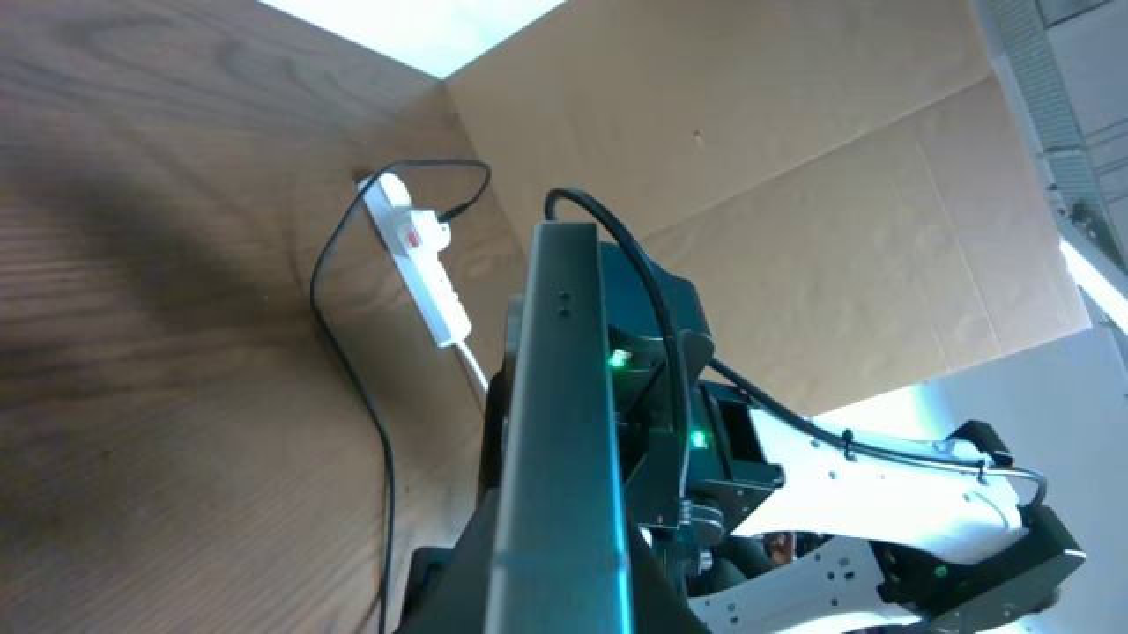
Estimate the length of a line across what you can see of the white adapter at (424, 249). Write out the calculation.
Real span: about 20.3 cm
Opposite edges: (386, 175), (467, 333)
Span in pixels = sqrt((467 - 386)^2 + (333 - 175)^2) = 178 px
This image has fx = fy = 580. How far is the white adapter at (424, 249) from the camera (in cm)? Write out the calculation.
Distance from the camera = focal length * real span / span in pixels = 580 * 20.3 / 178 = 66.1 cm
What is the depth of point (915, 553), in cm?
38.4
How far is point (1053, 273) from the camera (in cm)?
88.2
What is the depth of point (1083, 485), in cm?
355.3
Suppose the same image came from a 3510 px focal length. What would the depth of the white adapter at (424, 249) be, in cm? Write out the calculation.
Distance from the camera = focal length * real span / span in pixels = 3510 * 20.3 / 178 = 400.3 cm
